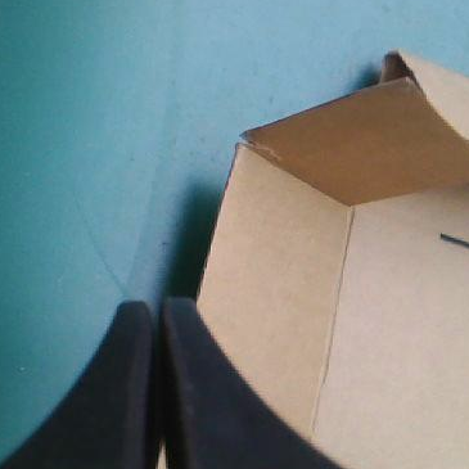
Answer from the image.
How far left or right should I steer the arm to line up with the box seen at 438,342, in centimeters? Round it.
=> It's 16 centimeters right.
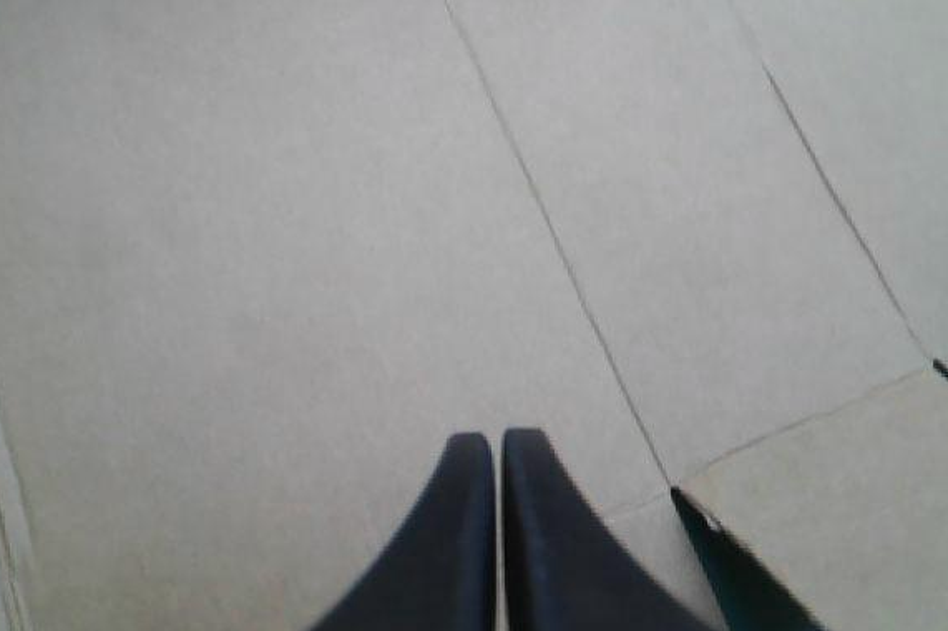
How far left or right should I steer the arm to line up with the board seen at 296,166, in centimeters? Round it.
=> It's 6 centimeters left.
